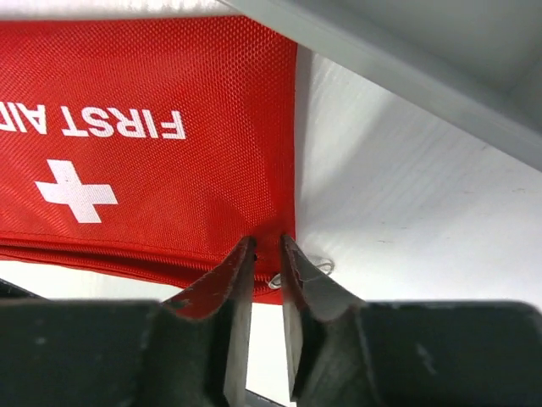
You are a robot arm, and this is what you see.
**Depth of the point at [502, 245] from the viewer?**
Around 13.5 centimeters

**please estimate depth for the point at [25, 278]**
Around 24.2 centimeters

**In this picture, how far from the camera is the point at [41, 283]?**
Around 24.1 centimeters

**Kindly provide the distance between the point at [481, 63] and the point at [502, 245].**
Around 7.7 centimeters

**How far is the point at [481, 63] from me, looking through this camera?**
Around 9.8 centimeters

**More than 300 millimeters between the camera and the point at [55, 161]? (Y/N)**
N

